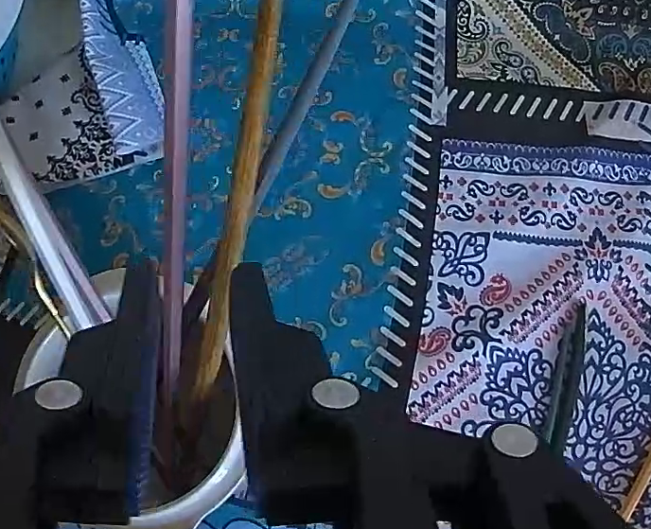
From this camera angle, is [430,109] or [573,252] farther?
[430,109]

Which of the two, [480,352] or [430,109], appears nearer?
[480,352]

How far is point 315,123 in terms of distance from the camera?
1.056ft

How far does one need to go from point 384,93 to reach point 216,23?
12.4 centimetres

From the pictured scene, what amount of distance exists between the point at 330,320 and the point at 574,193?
0.476 feet

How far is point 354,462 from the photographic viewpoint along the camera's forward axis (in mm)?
76

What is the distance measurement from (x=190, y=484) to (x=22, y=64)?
309mm

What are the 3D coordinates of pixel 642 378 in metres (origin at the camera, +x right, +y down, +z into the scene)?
(0.162, 0.064, 0.261)

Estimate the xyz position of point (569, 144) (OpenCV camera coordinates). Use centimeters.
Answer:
(13.9, -5.9, 30.4)

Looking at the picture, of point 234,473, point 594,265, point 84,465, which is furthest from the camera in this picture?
point 594,265

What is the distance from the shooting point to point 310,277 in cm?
29.5

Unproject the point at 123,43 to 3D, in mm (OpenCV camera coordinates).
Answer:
(-123, -136, 327)

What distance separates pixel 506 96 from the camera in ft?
1.042

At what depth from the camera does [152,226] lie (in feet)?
1.019

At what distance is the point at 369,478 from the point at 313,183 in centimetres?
25.0

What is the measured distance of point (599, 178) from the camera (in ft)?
0.972

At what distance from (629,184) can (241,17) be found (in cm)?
26.3

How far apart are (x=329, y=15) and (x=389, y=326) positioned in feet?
0.636

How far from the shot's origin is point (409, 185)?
0.306 m

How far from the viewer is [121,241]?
1.014 ft

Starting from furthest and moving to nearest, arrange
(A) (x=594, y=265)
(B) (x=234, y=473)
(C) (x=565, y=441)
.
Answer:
(A) (x=594, y=265) → (C) (x=565, y=441) → (B) (x=234, y=473)

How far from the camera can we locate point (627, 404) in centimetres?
25.9

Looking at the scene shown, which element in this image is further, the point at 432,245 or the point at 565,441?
the point at 432,245
